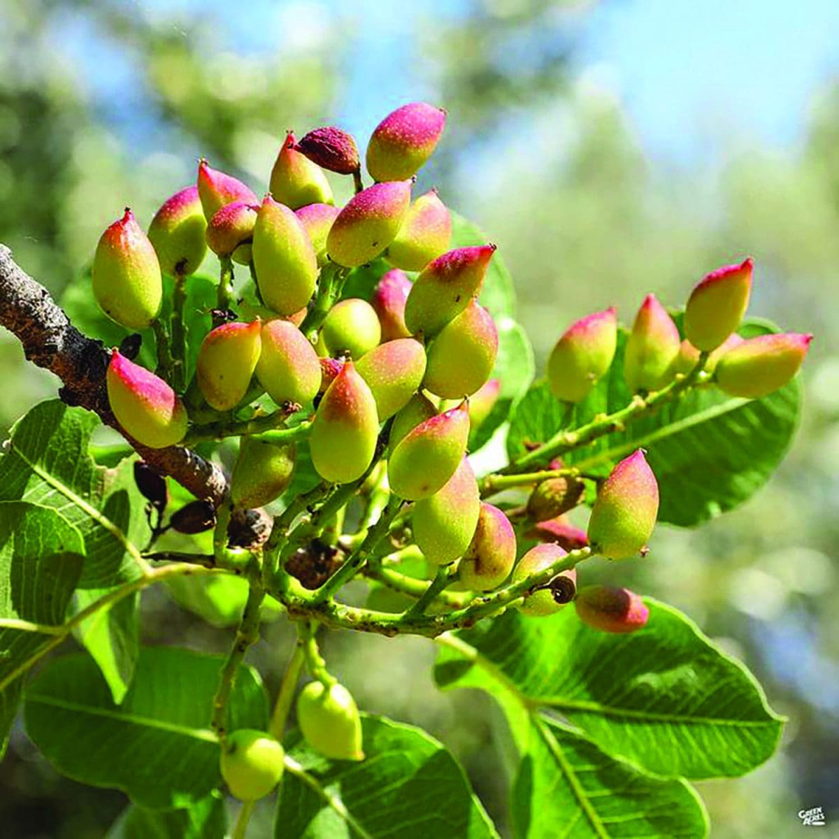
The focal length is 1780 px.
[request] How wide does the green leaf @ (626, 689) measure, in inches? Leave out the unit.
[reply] 1.4
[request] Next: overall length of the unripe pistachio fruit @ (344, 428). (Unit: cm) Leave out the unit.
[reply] 2.0
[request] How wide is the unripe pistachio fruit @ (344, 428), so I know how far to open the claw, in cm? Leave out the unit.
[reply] 1.1
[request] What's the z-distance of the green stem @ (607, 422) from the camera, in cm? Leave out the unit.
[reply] 36.5
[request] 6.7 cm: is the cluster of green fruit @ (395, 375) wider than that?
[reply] yes
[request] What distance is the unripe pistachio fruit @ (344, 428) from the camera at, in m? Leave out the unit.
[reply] 0.298
